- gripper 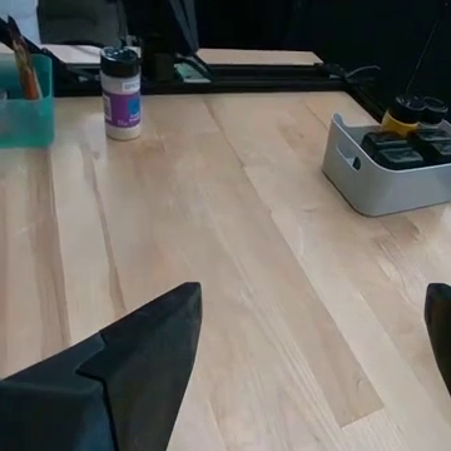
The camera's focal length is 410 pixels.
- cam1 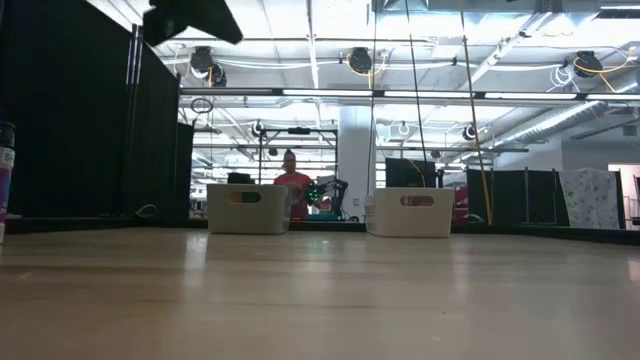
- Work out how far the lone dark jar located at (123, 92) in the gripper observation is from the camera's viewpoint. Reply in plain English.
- Depth: 0.511 metres.
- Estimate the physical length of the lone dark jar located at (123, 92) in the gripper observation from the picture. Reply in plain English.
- Roughly 0.115 metres.
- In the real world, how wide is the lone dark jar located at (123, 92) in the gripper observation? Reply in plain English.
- About 0.048 metres, judging by the image.
